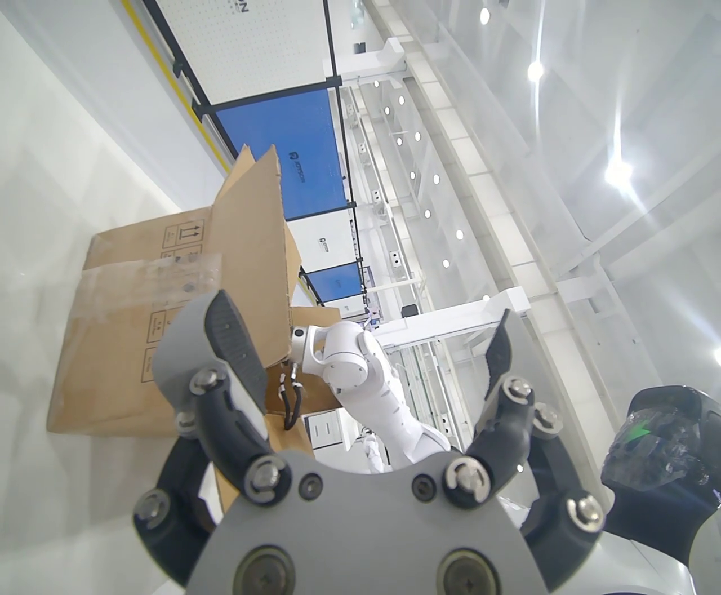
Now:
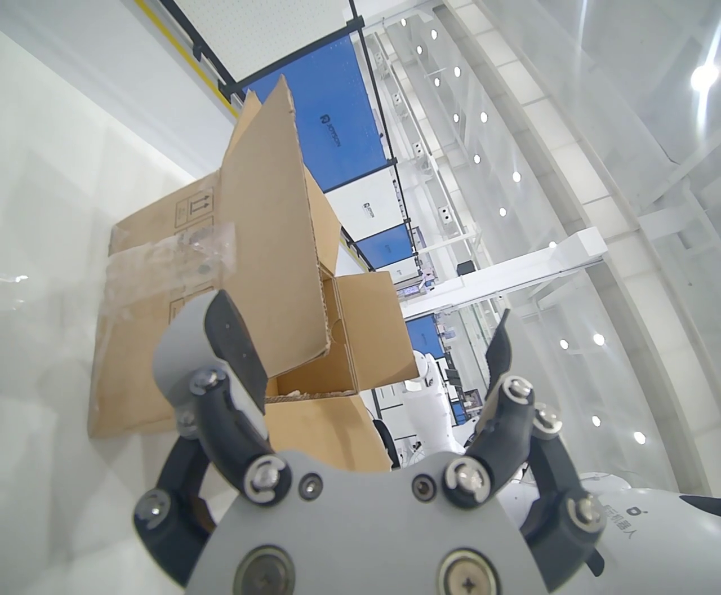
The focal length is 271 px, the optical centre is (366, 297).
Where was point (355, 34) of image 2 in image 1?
[332, 88]
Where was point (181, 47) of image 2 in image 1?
[162, 60]
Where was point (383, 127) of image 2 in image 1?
[346, 171]
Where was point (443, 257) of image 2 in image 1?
[389, 298]
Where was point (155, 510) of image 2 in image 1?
on the gripper
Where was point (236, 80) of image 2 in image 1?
[212, 103]
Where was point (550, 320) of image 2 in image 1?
[480, 366]
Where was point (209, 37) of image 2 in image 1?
[192, 58]
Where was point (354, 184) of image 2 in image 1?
[313, 218]
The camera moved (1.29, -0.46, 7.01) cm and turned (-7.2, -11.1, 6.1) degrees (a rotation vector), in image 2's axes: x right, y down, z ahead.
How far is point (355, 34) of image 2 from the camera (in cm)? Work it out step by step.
In image 1: (332, 88)
Lens distortion: too large to triangulate
Estimated depth: about 193.4 cm
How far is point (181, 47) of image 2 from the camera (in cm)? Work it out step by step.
In image 1: (162, 60)
Lens distortion: too large to triangulate
Estimated depth: about 159.0 cm
